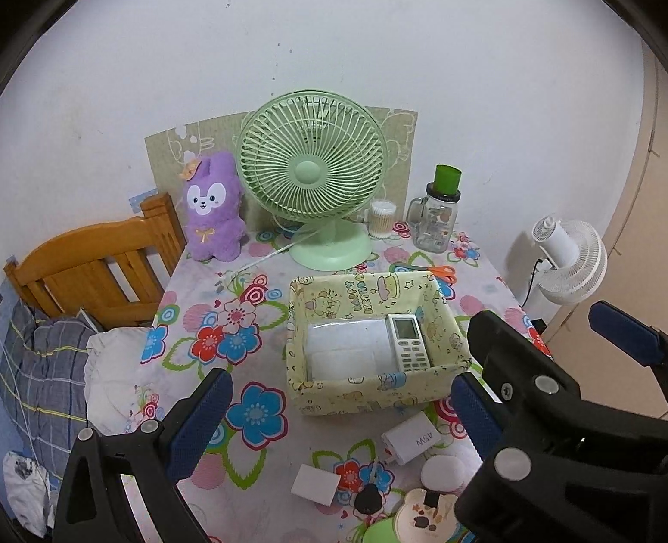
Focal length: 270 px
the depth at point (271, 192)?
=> 367 mm.
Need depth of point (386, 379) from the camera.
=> 233 mm.
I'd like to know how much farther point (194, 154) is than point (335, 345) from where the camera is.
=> 109 mm.
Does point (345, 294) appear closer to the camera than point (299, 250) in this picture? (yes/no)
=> Yes.
